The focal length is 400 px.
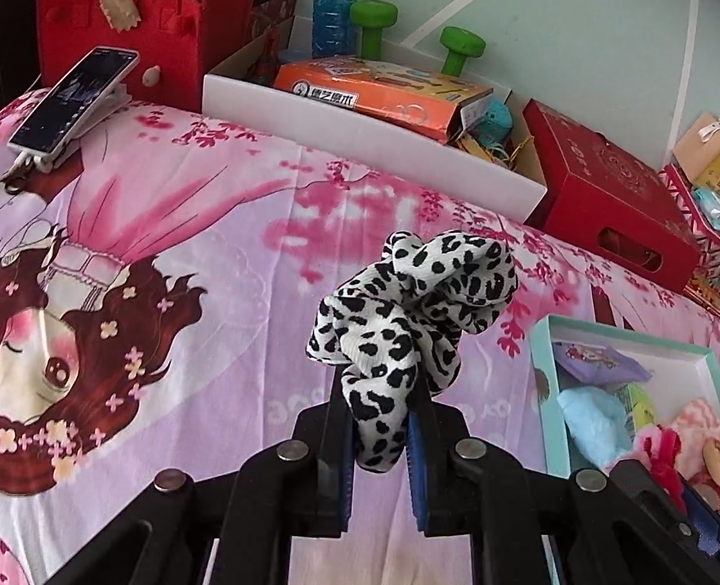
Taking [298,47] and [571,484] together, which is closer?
[571,484]

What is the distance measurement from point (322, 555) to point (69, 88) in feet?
1.552

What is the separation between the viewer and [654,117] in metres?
0.565

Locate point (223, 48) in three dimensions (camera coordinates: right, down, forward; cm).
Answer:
(-16.9, -29.2, 39.2)

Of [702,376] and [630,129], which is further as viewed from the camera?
[630,129]

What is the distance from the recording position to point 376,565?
0.189 m

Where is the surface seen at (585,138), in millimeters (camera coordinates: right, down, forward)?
(389, -264, 567)

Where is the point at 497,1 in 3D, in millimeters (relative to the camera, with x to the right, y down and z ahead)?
(223, -477, 492)

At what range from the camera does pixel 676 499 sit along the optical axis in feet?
0.387

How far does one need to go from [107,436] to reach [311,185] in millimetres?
270

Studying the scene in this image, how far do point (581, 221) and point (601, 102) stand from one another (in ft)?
1.027

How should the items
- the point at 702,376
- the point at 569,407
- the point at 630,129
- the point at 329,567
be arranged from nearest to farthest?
the point at 329,567 → the point at 569,407 → the point at 702,376 → the point at 630,129

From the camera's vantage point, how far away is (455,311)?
0.413ft

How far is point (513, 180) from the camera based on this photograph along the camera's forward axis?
0.408m

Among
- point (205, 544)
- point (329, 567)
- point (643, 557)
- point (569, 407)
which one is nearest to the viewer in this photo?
point (643, 557)

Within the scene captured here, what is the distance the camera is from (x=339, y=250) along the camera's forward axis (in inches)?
12.58

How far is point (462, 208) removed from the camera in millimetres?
406

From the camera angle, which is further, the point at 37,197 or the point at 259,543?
the point at 37,197

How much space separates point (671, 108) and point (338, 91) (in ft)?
2.181

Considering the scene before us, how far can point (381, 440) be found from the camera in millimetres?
97

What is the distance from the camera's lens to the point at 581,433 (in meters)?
0.227

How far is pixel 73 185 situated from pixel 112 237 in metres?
0.081

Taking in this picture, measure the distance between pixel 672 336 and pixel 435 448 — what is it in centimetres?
48.5
